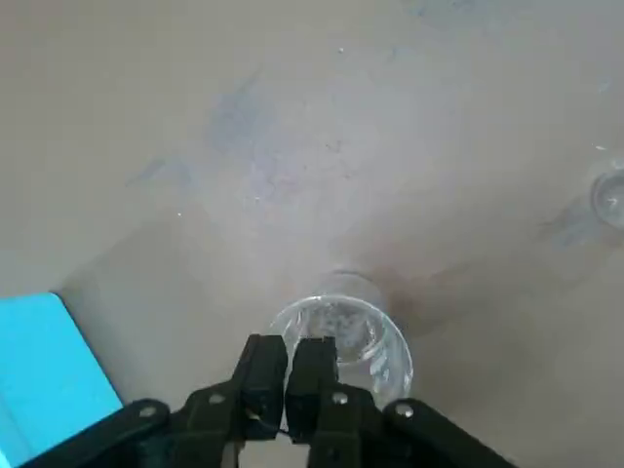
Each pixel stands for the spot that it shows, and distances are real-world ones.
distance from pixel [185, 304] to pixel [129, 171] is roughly 12 cm
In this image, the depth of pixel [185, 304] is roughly 30 cm.
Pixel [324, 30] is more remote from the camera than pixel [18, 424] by 5 cm.
